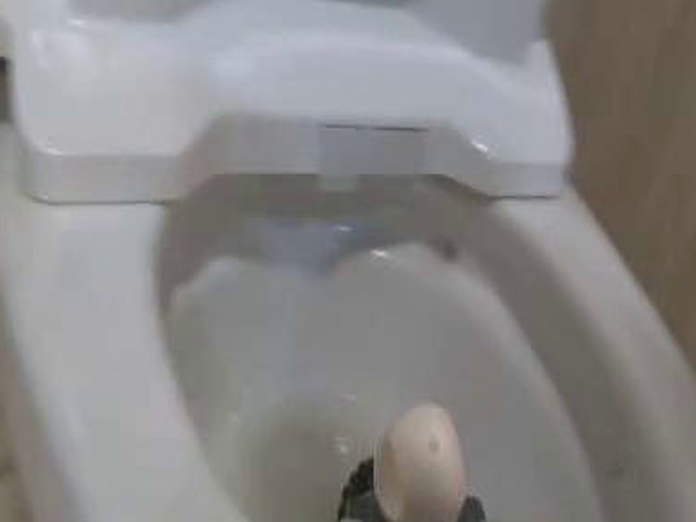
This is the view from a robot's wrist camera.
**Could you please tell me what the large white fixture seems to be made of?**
It seems to be made of glossy glazed ceramic.

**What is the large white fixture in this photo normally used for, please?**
Relieving oneself and flushing away waste

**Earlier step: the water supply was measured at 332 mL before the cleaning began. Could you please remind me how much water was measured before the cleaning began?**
332 mL

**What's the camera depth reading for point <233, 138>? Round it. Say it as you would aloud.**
Fourteen inches

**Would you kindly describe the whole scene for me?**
The view looks down into a white toilet, with its rim curving around both sides and a thick white section across the back. A rounded, pale beige tip with something dark beside it reaches in from the bottom edge. A brownish surface is visible on the right, and the picture is somewhat blurry.

